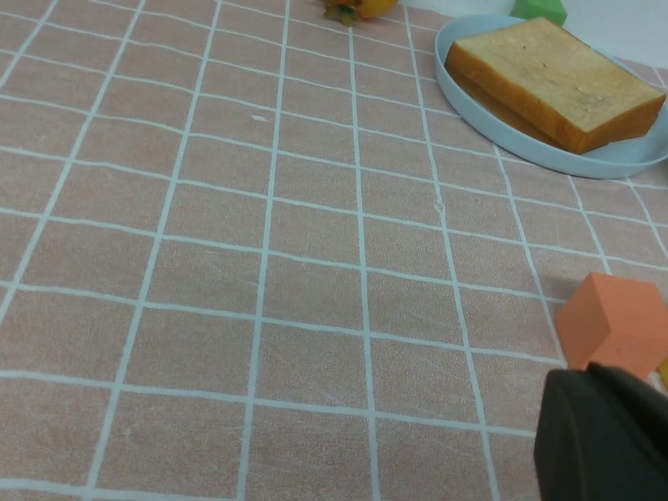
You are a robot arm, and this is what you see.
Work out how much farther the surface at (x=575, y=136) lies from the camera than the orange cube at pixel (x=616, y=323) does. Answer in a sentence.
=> Depth difference is 122 mm.
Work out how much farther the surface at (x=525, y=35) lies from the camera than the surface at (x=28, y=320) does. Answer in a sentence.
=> Depth difference is 226 mm.
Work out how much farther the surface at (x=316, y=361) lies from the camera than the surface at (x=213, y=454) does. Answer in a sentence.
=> Depth difference is 41 mm.
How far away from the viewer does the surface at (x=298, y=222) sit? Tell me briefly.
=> Roughly 322 mm.
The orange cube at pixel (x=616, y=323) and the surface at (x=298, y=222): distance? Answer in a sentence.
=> I get 156 mm.
